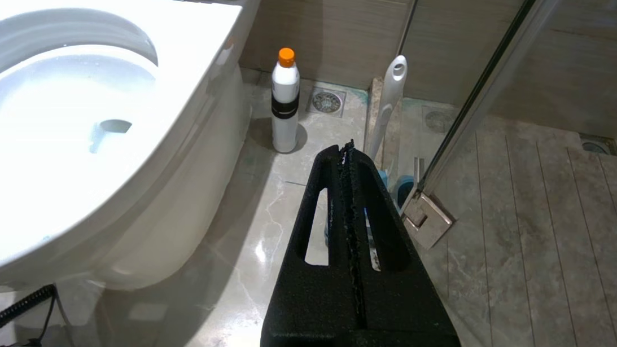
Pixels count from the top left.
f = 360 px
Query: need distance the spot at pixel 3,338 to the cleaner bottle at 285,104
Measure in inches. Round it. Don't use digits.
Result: twenty-seven inches
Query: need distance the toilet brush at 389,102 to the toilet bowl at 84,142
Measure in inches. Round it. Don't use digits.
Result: twenty inches
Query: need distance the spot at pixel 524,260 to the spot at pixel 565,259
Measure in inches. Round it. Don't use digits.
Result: four inches
